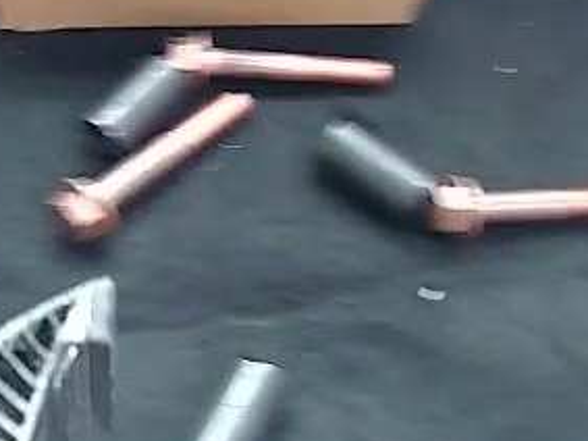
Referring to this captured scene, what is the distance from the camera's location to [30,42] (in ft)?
1.00

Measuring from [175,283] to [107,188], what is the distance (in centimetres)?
3.4

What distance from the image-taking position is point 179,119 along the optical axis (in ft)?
0.98

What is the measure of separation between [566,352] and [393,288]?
53 millimetres

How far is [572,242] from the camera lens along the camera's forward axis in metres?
0.31

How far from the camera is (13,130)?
0.29m

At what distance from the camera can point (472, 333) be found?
0.28 metres

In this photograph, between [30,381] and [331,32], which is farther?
[331,32]

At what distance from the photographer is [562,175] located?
1.054ft

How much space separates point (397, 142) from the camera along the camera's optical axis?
12.42 inches

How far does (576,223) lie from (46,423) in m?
0.24

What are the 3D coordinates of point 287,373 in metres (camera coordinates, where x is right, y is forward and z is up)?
(-0.002, 0.265, -0.042)

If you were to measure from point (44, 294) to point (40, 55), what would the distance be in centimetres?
8.8

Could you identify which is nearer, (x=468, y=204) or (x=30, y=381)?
(x=30, y=381)

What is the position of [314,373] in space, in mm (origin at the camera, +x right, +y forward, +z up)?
(6, 267, -43)

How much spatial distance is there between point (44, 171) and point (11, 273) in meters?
0.04

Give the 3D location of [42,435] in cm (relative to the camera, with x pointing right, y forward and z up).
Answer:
(-2.8, 10.5, -2.4)

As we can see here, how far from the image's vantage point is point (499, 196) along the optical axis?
299 mm

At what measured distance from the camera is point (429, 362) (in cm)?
27.6

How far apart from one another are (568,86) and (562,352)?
10.4 centimetres
